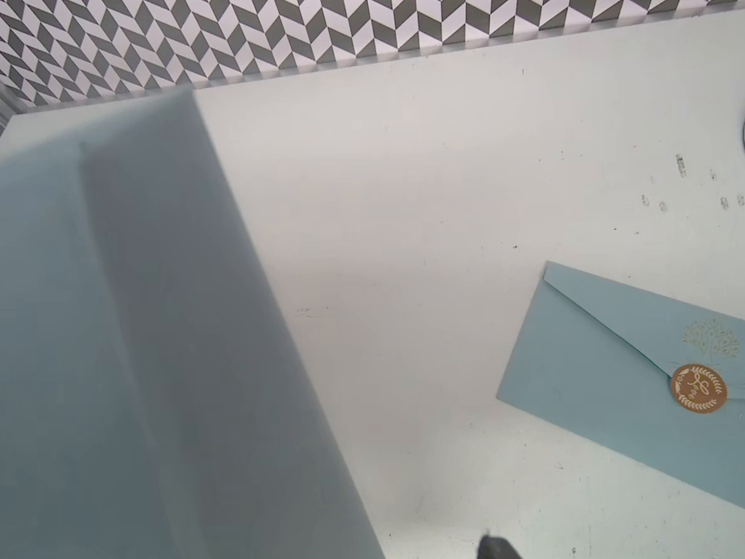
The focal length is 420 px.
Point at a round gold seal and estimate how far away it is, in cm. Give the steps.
Position in the image: (698, 388)
Edge pixels: (678, 402), (719, 375)
Apparent span = √((719 - 678)² + (402 - 375)²) = 49 px
Physical span ≈ 3.0 cm
Depth = focal length × physical span / apparent span = 420 × 3.0 / 49 = 25.7 cm
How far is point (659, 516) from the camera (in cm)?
24.9
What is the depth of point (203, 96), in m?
0.54
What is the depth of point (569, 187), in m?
0.35
